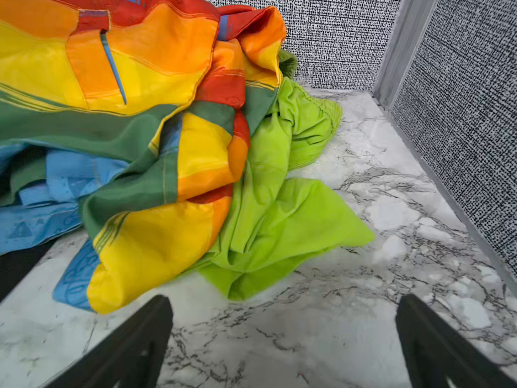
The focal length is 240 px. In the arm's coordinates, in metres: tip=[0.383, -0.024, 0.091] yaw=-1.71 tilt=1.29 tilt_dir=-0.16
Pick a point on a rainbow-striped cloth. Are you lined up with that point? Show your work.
Rainbow-striped cloth: pixel (113, 95)
Spot straight below the gripper: (271, 363)
Error right in the picture ≈ -0.129 m
Error up in the picture ≈ 0.134 m
Picture right, in the arm's axes = (cos(yaw), sin(yaw)) = (cos(-1.71), sin(-1.71)) = (-0.139, -0.990)
Picture up, in the arm's axes = (-sin(yaw), cos(yaw)) = (0.990, -0.139)
Move = error right × picture right + error up × picture up = -0.129 × (-0.139, -0.990) + 0.134 × (0.990, -0.139) = (0.151, 0.109) m
Goal = tip + move = (0.383, -0.024) + (0.151, 0.109) = (0.534, 0.085) m
Distance to move = √(0.151² + 0.109²) = 0.186 m
Lined up (within 0.02 m)? 0.186 ≥ 0.02, so no
